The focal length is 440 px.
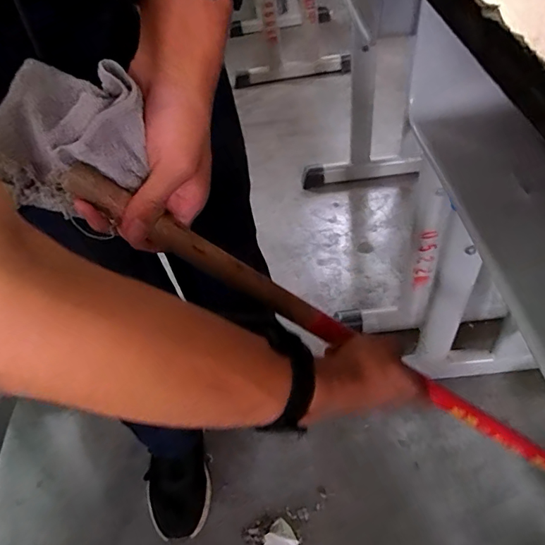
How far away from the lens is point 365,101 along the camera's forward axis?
1077 millimetres

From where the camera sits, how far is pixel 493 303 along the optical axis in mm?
862

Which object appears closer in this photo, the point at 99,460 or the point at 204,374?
the point at 204,374

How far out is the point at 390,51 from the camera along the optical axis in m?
1.394

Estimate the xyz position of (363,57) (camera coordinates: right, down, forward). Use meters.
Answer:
(0.215, -0.505, 1.048)

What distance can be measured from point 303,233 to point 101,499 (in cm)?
71.3

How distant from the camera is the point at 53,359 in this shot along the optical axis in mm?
167

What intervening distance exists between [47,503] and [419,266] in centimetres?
77.6

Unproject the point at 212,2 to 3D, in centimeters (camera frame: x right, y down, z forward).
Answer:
(-3.7, -16.7, 27.8)

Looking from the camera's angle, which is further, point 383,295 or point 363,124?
point 363,124

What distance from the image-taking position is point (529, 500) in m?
0.686

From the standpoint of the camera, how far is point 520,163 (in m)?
0.358

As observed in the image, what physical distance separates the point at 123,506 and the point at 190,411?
2.174ft

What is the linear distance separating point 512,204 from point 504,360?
0.560 meters

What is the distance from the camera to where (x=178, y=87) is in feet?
0.936

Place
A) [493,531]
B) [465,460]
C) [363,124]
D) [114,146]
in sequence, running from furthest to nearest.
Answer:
[363,124]
[465,460]
[493,531]
[114,146]

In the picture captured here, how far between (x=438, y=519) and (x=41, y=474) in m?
0.703

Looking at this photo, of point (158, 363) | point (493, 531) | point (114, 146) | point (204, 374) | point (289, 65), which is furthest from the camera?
point (289, 65)

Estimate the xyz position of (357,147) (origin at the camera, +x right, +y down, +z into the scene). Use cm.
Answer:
(22.4, -33.0, 116.7)

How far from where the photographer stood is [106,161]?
27.9 cm

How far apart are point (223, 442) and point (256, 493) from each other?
0.106 metres

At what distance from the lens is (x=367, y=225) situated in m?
1.161

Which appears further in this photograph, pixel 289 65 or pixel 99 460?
pixel 289 65
